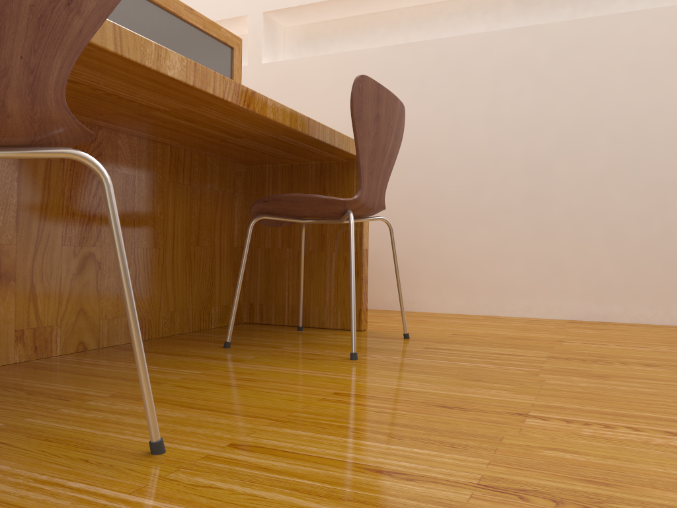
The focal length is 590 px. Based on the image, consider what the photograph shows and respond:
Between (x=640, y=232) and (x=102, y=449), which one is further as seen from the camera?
(x=640, y=232)

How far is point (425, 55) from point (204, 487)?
235cm

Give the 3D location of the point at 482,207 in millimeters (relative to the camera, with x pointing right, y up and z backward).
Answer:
(613, 199, -2500)

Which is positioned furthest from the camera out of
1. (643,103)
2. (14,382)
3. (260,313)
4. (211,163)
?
(643,103)

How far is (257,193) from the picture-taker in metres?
2.06

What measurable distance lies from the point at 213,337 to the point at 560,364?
0.95 metres

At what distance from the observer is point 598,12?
2.52 m

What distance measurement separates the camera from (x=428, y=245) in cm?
259

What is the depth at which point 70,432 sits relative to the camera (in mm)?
788

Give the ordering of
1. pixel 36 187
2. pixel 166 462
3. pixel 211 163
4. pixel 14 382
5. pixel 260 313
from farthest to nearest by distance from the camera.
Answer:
pixel 260 313, pixel 211 163, pixel 36 187, pixel 14 382, pixel 166 462

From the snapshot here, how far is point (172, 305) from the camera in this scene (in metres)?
1.73

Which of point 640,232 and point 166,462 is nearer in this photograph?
point 166,462

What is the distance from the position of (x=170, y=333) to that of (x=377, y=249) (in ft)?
3.96

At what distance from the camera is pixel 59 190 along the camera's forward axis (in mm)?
1368

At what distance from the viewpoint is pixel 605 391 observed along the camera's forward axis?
108 centimetres

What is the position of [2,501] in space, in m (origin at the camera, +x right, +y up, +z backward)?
(-0.33, -0.24, -0.57)

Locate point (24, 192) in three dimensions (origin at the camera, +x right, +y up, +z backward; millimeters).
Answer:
(-688, 134, -1285)

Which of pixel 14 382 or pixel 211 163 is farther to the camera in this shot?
pixel 211 163

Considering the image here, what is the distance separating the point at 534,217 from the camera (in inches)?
95.0

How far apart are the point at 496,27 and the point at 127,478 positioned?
2611 millimetres

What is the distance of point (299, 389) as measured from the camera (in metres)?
1.06

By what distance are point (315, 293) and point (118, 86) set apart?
3.37 feet

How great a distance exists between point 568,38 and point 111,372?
7.00 feet
